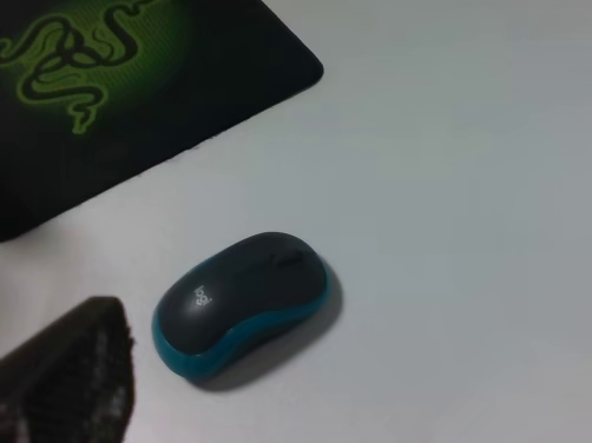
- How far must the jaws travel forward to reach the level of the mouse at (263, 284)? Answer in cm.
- 22.6 cm
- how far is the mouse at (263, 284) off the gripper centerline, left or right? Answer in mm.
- left 63 mm
